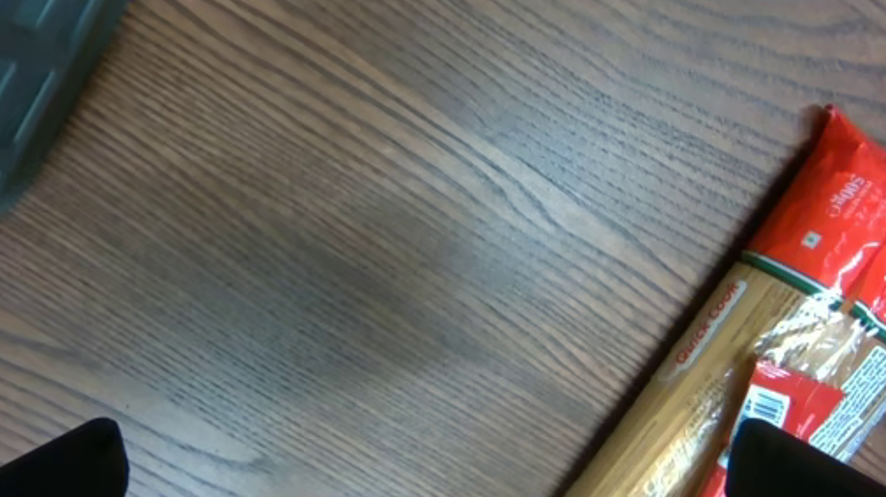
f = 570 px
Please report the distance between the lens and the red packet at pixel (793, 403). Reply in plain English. I'd say 20.6cm.
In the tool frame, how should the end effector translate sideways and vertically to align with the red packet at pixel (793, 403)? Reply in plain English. You'd move 13.7cm right and 6.9cm down.
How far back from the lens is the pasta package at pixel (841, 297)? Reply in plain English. Approximately 20.9cm.
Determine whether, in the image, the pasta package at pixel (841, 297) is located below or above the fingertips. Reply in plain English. The pasta package at pixel (841, 297) appears above the fingertips in the image.
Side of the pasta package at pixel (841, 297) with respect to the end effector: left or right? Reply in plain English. Right!
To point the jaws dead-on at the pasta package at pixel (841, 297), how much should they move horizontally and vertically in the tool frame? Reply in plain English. The gripper should go 15.6cm right and 3.6cm down.
